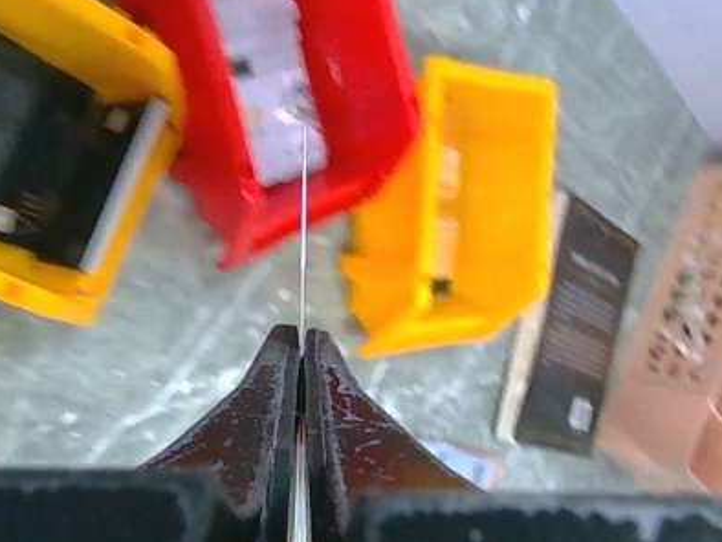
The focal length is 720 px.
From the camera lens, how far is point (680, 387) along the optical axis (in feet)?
2.20

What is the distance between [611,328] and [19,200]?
533 mm

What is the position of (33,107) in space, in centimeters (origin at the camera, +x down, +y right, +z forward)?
(-7.7, -15.3, 32.2)

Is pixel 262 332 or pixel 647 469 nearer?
pixel 262 332

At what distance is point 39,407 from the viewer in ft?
1.15

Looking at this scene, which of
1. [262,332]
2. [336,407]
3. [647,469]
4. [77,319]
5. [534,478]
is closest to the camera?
[336,407]

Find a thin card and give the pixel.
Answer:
(303, 226)

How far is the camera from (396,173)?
0.42m

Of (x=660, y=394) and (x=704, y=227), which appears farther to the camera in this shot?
(x=704, y=227)

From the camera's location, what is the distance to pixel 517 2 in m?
0.56

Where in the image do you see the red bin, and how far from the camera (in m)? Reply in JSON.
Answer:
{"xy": [339, 79], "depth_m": 0.410}

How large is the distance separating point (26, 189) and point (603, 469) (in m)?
0.60

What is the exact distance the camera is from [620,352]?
70.7cm

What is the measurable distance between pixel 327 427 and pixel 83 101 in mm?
296

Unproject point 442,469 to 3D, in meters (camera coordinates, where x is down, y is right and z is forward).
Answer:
(0.022, 0.009, 0.081)

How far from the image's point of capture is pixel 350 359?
484 mm

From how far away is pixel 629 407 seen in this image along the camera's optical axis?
2.256ft

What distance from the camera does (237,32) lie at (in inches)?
14.91

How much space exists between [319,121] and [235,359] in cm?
15.2
